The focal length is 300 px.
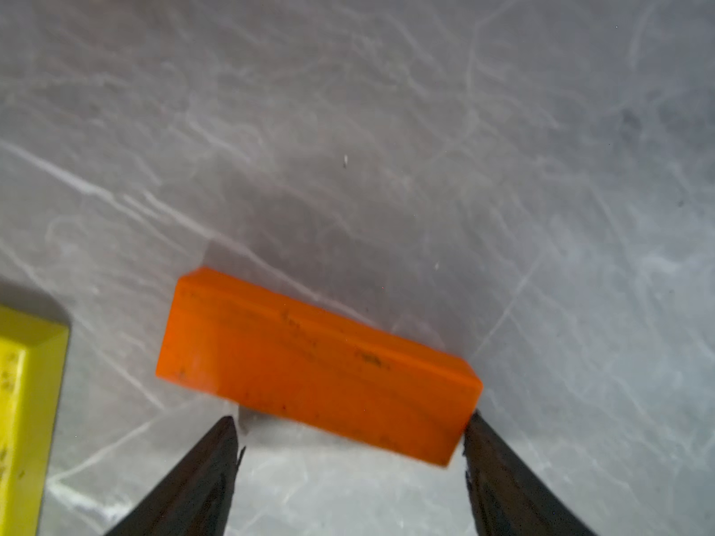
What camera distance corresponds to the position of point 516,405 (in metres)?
0.108

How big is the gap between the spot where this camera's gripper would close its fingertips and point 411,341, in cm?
3.3

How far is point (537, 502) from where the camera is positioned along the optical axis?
2.50 inches

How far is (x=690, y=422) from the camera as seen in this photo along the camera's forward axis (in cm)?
11.3

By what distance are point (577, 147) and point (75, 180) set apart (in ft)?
0.495

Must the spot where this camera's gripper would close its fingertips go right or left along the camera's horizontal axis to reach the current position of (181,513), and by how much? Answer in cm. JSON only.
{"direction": "left", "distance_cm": 3.8}

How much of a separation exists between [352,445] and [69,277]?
106 mm

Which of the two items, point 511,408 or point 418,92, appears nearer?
point 418,92

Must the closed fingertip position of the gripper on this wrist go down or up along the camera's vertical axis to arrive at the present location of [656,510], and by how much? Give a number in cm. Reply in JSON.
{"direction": "down", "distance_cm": 3.9}

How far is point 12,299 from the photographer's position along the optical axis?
0.093m

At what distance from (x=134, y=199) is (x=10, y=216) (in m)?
0.038

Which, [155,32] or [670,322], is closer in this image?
[155,32]

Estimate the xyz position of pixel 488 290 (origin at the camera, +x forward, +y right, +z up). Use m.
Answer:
(0.100, 0.043, -0.007)

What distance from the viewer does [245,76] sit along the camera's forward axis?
8.4 cm

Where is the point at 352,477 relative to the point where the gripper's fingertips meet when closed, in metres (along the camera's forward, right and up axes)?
(0.016, -0.001, -0.023)

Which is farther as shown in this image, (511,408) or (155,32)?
(511,408)

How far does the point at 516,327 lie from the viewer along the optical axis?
0.336 feet

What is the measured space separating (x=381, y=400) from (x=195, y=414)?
0.216ft

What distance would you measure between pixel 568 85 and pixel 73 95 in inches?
5.60

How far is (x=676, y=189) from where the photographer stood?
0.096 meters

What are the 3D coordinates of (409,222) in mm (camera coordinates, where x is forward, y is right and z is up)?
(94, 16, 13)

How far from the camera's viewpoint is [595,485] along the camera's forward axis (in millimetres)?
117

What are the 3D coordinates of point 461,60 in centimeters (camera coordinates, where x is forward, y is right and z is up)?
(8.6, 3.0, 5.5)

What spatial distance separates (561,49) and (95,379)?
6.86 inches

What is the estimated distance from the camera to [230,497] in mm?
92
